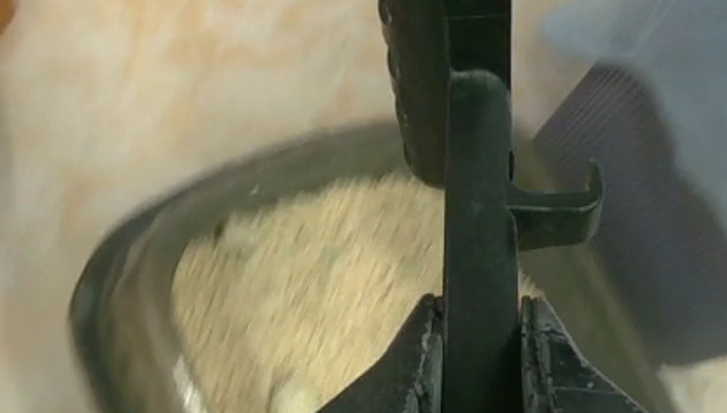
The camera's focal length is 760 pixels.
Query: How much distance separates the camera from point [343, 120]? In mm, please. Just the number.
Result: 499
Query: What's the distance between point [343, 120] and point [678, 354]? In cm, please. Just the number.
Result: 26.3
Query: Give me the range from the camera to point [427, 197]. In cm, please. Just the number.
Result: 48.2
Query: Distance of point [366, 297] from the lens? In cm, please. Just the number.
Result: 43.5
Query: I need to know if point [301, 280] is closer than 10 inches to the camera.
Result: no
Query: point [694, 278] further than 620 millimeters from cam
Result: no
